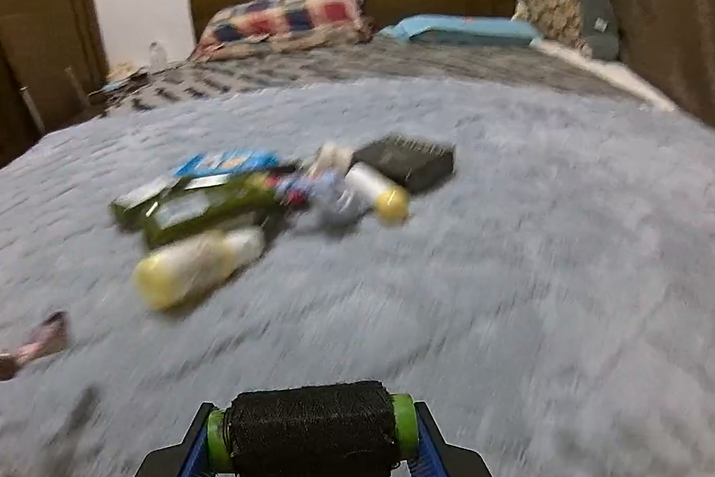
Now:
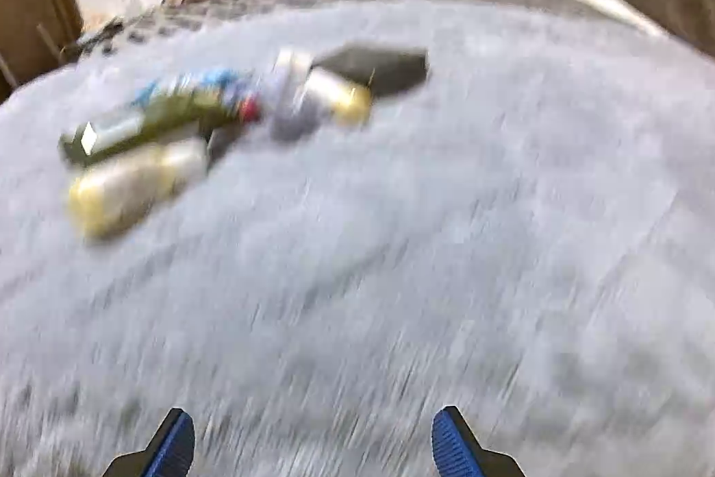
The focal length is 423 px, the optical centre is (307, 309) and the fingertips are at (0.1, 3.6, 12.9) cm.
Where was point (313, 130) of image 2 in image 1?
[357, 222]
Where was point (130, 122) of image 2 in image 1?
[196, 208]
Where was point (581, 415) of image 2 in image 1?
out of view
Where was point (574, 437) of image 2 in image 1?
out of view
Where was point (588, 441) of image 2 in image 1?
out of view
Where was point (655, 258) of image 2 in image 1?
[645, 345]
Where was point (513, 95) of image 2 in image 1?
[530, 191]
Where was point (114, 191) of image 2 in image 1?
[183, 272]
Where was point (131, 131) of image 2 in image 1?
[197, 215]
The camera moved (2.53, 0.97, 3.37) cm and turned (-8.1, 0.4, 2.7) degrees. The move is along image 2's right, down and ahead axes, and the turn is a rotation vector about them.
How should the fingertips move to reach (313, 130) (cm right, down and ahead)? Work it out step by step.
Same point in image 1: (357, 222)
Lens distortion: small
With the camera's turn undone = (357, 222) rotated by (8.1, -0.4, -2.7) degrees = (350, 155)
Disparity in x = 350 − 313 = 37 px
Pixels from centre = 350 − 307 = 43 px
Depth = (focal length × move right − pixels from centre × move ahead) ÷ disparity = (423 × 2.53 − 43 × 3.37) ÷ 37 = (1070.19 − 144.91) ÷ 37 = 925.28 ÷ 37 = 25.0 cm
Right of the camera ≈ 0.4 cm
Down from the camera ≈ -11.3 cm
From the fingertips = (right, down, depth) − fingertips = (0.4, -11.3, 25.0) − (0.1, 3.6, 12.9) = (0.3, -14.9, 12.1) cm
Between the fingers? no
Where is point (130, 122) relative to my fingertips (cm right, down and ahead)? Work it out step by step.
Same point in image 1: (196, 208)
Lens distortion: too large to triangulate
Estimated depth ≈ 21.6 cm
Right of the camera ≈ -10.5 cm
Down from the camera ≈ -11.1 cm
From the fingertips = (right, down, depth) − fingertips = (-10.5, -11.1, 21.6) − (0.1, 3.6, 12.9) = (-10.6, -14.7, 8.7) cm
Between the fingers? no
